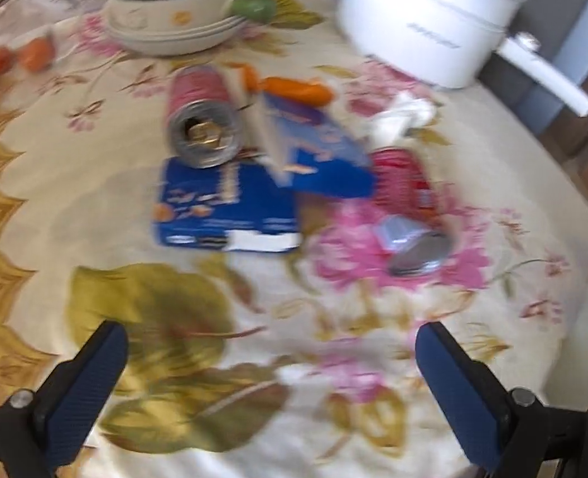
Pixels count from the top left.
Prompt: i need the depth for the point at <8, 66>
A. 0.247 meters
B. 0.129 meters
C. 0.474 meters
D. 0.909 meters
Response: A.

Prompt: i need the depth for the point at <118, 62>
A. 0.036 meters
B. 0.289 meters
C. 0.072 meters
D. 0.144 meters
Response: B.

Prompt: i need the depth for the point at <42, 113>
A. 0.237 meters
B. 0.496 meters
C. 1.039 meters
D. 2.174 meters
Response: A.

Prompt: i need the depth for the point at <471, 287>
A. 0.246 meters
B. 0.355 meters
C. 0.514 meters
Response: A.

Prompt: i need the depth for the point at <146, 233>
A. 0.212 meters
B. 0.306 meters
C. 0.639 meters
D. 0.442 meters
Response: A.

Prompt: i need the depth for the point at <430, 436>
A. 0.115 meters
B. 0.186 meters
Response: B.

